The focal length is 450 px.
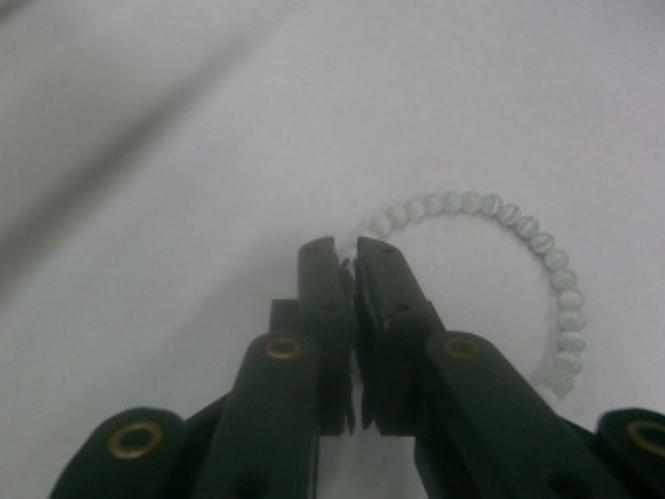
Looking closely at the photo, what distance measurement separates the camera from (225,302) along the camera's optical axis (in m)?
0.110

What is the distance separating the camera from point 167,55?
0.141 metres

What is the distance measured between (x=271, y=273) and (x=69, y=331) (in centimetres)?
4.9

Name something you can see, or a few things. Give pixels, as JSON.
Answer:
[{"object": "bracelet", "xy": [526, 223]}]

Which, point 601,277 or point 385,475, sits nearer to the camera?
point 385,475

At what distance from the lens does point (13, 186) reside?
11.3cm

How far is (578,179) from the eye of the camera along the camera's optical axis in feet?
0.480

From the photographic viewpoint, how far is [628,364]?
12.2 centimetres

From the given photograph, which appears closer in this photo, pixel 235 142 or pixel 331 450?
pixel 331 450

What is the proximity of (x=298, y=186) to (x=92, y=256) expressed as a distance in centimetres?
5.7

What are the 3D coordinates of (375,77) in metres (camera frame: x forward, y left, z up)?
(0.151, -0.014, 0.057)

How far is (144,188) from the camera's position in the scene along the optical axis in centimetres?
11.9

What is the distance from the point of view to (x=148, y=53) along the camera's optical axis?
5.51 inches

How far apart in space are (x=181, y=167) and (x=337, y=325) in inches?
2.97

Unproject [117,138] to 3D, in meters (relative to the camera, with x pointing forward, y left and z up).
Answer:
(0.124, 0.061, 0.032)

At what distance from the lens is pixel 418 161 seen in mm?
139

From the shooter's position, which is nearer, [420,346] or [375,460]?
[420,346]

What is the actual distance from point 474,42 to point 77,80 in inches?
5.33
